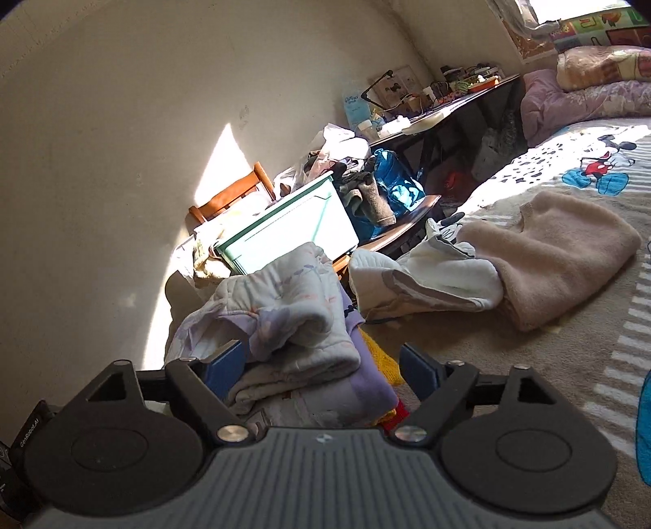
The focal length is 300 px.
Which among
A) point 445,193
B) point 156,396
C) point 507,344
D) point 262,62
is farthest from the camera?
point 445,193

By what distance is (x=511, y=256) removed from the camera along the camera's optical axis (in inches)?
14.75

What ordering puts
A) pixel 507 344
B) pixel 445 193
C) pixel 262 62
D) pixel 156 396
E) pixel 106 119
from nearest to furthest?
pixel 156 396 → pixel 507 344 → pixel 106 119 → pixel 262 62 → pixel 445 193

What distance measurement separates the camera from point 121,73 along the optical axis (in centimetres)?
104.9

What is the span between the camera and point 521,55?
3.462ft

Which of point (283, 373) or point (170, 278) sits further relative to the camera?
point (170, 278)

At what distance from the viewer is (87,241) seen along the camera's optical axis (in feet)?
3.758

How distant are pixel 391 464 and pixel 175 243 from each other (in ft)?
4.869

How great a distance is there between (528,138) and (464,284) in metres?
1.124

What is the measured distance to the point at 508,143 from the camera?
122.3 centimetres

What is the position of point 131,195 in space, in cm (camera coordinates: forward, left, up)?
(121.2, 91.5, 37.7)

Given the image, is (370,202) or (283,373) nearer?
(283,373)

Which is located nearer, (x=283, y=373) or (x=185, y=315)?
(x=283, y=373)

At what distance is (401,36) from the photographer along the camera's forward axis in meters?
1.565

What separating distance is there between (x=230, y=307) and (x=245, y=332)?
0.129 ft

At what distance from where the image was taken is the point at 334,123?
1520 mm

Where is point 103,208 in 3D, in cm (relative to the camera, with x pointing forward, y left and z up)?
(116.3, 105.3, 31.9)

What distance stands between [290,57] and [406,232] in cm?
119.1

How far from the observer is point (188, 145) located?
1.279 meters

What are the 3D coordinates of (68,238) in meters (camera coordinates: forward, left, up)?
(1.096, 1.244, 0.176)

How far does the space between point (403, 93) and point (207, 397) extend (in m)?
1.877

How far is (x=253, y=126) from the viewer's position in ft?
4.520

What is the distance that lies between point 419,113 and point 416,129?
1.821ft
